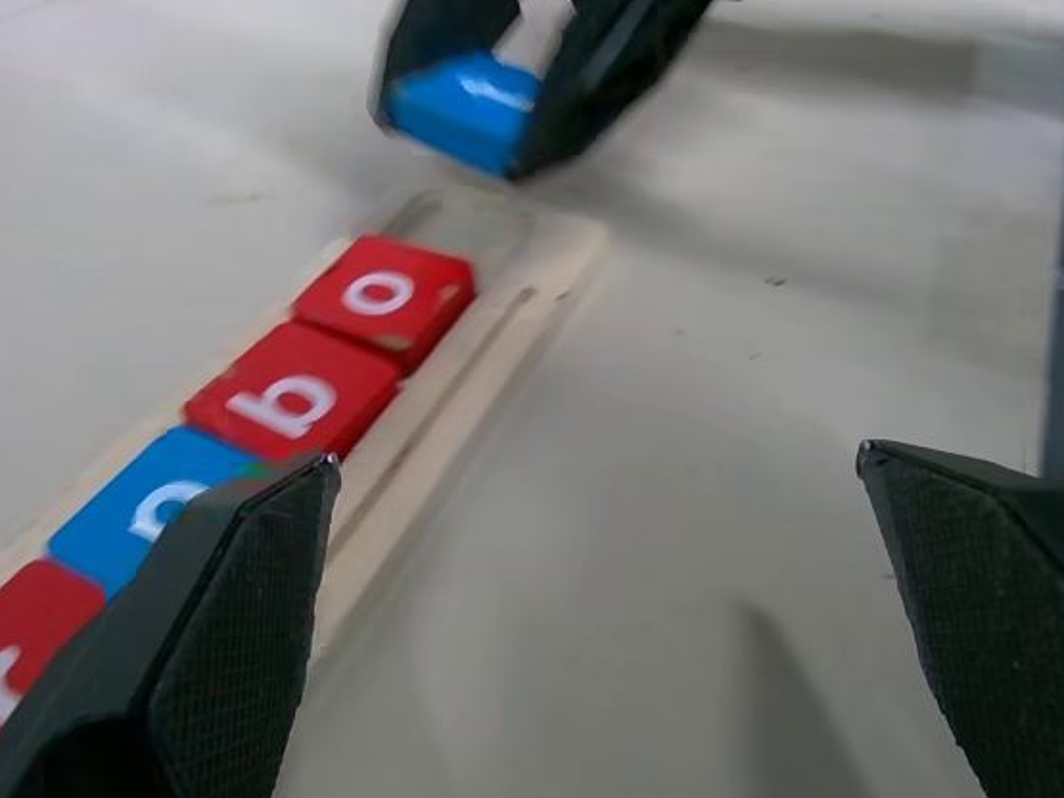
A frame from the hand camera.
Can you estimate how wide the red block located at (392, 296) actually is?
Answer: 3.2 cm
